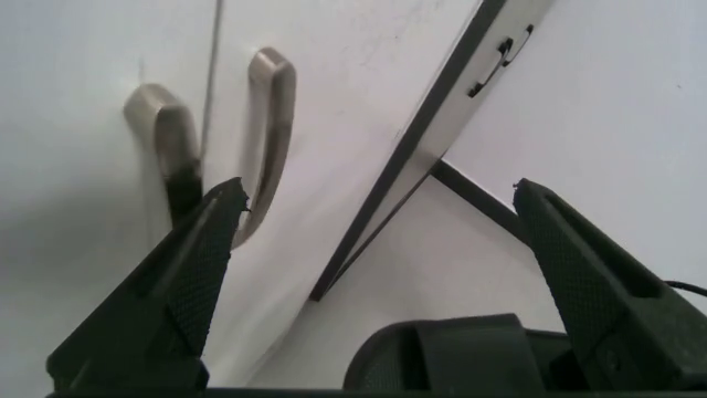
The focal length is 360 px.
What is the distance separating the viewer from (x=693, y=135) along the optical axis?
76.0cm

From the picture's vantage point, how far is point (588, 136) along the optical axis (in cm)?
86.0

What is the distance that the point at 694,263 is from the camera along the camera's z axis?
2.914ft

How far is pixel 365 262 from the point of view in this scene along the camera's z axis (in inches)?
35.71

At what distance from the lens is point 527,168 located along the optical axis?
0.976 metres

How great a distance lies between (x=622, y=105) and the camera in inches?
31.31

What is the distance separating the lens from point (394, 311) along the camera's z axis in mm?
851

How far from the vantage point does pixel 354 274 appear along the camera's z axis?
2.876 feet

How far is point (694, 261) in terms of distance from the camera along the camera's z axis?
34.91 inches
